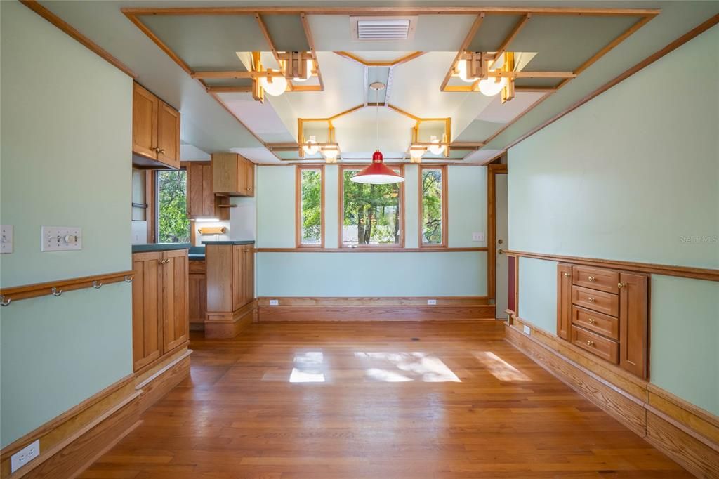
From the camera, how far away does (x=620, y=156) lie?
227 cm

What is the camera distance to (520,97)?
2547 millimetres

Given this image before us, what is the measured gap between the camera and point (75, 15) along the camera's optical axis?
62.5 inches

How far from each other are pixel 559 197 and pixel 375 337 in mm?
2508

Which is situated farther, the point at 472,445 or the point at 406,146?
the point at 406,146

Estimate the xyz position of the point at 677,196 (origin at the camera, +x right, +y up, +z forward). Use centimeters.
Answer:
(184, 25, 186)

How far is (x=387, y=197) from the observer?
4.88 m

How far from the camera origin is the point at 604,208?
241cm

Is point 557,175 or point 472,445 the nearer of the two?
point 472,445

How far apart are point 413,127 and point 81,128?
3.36 metres

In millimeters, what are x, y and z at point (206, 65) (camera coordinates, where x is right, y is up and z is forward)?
(-1003, 1136, 2098)

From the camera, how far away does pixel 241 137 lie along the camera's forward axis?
3.51m

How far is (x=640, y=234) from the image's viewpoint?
6.94 feet

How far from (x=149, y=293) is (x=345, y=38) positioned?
2246 mm

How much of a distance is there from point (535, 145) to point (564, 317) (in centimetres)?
172

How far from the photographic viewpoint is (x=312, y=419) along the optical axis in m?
2.18

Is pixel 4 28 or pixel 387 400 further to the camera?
pixel 387 400

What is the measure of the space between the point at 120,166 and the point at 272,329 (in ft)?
9.37

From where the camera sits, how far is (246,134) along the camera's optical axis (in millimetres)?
3410

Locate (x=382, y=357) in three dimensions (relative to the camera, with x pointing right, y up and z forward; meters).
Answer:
(0.23, -1.21, 3.28)

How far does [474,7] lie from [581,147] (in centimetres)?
170

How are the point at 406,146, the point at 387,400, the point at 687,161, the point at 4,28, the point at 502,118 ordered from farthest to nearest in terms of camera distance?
1. the point at 406,146
2. the point at 502,118
3. the point at 387,400
4. the point at 687,161
5. the point at 4,28

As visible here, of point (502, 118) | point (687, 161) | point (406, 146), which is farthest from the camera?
point (406, 146)
